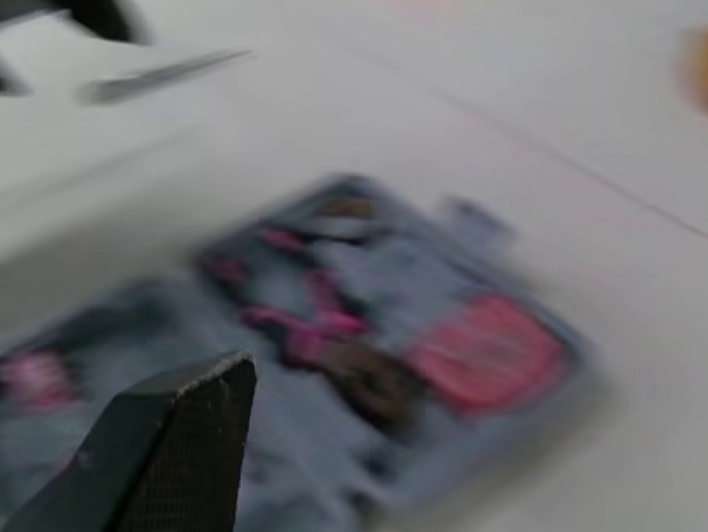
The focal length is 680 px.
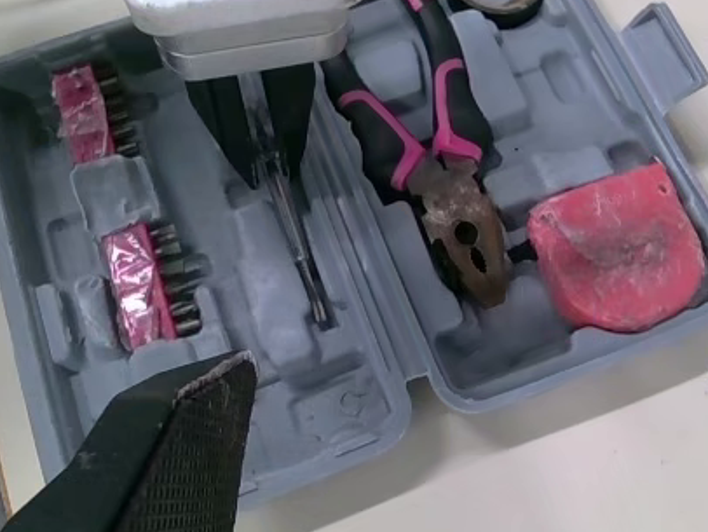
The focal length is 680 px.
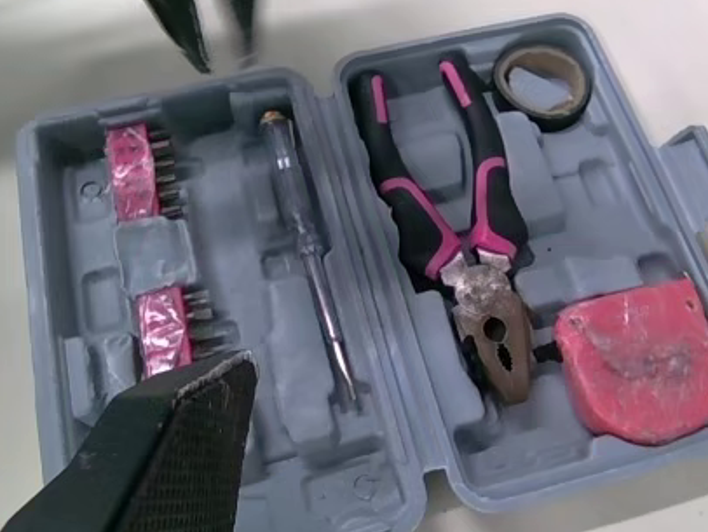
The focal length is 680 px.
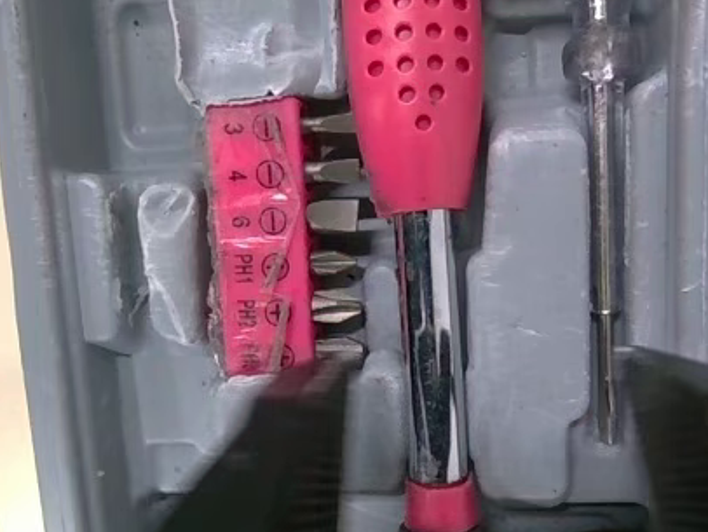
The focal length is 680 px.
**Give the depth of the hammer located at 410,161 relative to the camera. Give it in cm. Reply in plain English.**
Around 11.1 cm.

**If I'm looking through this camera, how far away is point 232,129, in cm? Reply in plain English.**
Maybe 11.9 cm.

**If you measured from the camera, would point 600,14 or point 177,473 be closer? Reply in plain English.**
Closer: point 600,14

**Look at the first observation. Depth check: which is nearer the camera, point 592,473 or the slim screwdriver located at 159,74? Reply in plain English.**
Point 592,473 is closer.

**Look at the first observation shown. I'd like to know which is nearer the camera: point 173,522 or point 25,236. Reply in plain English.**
That's point 173,522.

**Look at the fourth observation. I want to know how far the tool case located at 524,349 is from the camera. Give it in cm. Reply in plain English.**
11.1 cm or so.

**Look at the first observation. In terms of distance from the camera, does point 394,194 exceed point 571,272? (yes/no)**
yes

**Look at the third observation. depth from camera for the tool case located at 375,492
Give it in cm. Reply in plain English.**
22.4 cm, roughly.

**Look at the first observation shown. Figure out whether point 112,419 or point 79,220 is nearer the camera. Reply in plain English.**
Point 112,419 is in front.

